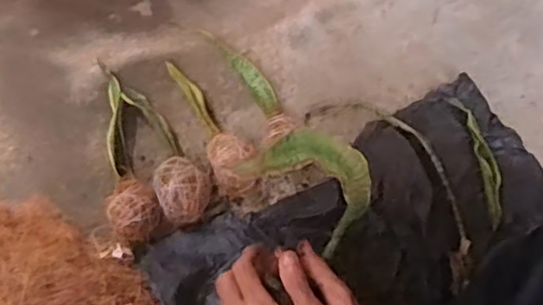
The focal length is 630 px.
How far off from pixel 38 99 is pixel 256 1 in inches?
15.38

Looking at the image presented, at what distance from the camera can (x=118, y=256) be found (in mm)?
824

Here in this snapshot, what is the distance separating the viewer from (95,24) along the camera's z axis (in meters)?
1.072

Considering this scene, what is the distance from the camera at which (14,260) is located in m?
0.805

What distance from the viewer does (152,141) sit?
932mm

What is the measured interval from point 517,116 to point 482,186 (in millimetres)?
149

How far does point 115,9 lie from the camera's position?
1093 millimetres

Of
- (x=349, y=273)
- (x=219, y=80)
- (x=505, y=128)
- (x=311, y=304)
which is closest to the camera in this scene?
(x=311, y=304)

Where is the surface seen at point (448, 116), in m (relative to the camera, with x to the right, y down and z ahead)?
(0.257, -0.053, 0.917)

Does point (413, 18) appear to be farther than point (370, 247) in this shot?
Yes

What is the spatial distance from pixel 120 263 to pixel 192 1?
0.487m

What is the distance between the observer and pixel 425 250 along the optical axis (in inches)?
31.00

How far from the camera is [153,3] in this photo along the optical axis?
3.618 ft

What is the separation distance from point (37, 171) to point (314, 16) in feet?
1.655

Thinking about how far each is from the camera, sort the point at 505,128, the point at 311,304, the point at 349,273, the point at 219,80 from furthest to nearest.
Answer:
the point at 219,80 > the point at 505,128 > the point at 349,273 > the point at 311,304

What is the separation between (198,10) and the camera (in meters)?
1.066

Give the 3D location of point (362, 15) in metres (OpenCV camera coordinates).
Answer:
(0.152, -0.229, 1.066)

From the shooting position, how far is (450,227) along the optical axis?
821mm

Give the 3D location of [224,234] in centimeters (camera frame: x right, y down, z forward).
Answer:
(-6.3, 11.1, 85.0)

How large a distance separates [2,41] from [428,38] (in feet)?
2.282

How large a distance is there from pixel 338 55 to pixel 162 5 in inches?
12.66

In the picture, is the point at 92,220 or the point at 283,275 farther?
the point at 92,220

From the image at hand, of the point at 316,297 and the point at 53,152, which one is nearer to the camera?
the point at 316,297
